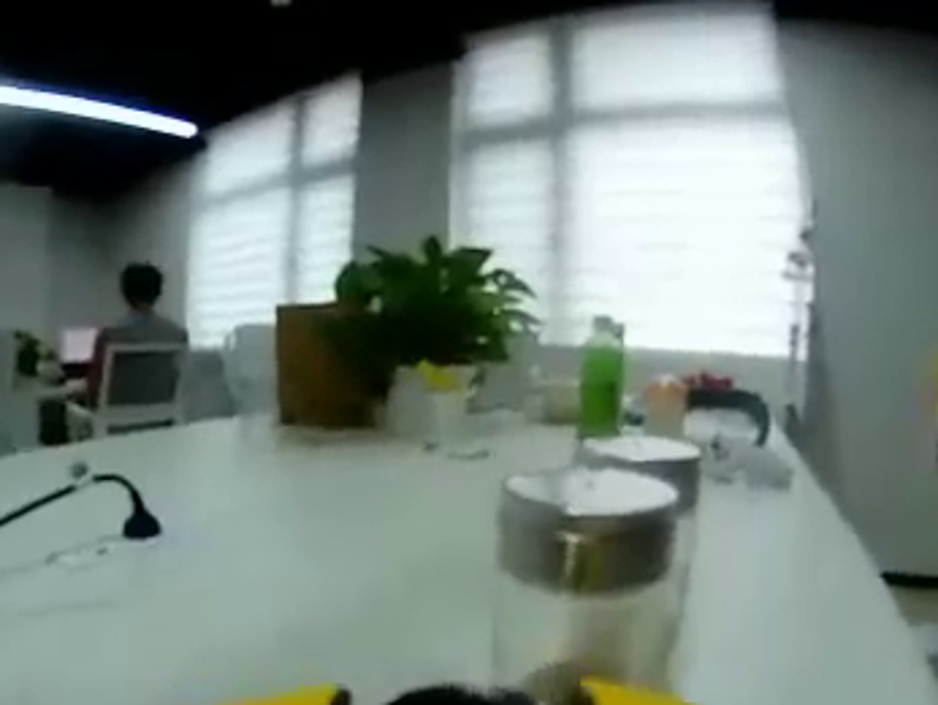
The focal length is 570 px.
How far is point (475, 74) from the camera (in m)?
2.61
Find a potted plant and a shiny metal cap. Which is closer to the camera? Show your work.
Potted plant: at (445, 310), depth: about 99.0 cm
Shiny metal cap: at (578, 530), depth: about 15.0 cm
Depths: 15.0 < 99.0
Answer: shiny metal cap
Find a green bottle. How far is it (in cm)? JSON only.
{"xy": [603, 351], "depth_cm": 80.1}
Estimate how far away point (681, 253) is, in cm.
226.4
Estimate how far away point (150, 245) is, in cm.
424.0
